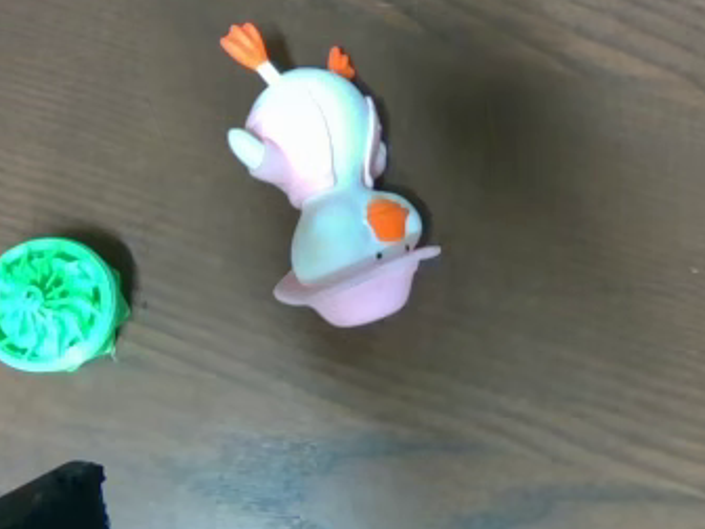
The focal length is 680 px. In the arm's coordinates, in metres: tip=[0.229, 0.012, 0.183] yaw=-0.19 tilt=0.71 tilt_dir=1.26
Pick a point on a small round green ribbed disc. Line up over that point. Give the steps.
Small round green ribbed disc: at (51, 301)
Going straight down, the gripper lands at: (367, 453)
Error right in the image ≈ -0.123 m
Error up in the image ≈ 0.056 m
Image right, in the arm's axes = (cos(yaw), sin(yaw)) = (cos(-0.19), sin(-0.19)) = (0.982, -0.189)
Image up, in the arm's axes = (-sin(yaw), cos(yaw)) = (0.189, 0.982)
Move = error right * image right + error up * image up = -0.123 * (0.982, -0.189) + 0.056 * (0.189, 0.982) = (-0.110, 0.078) m
Goal = tip + move = (0.229, 0.012) + (-0.110, 0.078) = (0.119, 0.090) m
Distance to move = sqrt((-0.110)^2 + 0.078^2) = 0.135 m
Lined up already (within 0.02 m)? 0.135 >= 0.02, so no
